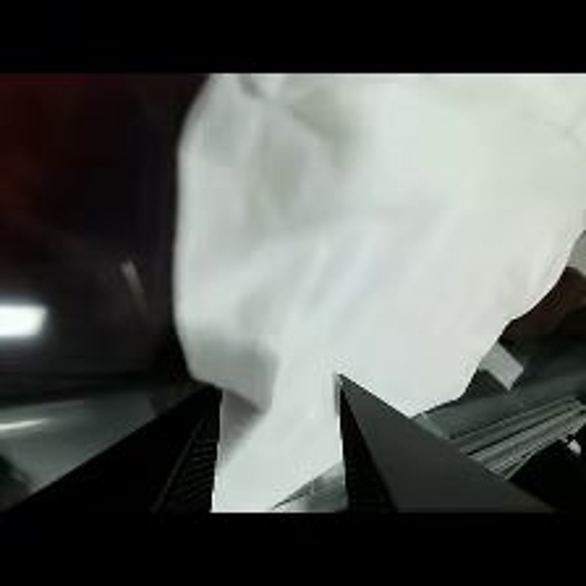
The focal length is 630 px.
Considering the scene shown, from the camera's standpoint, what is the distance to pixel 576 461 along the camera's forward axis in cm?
67.1
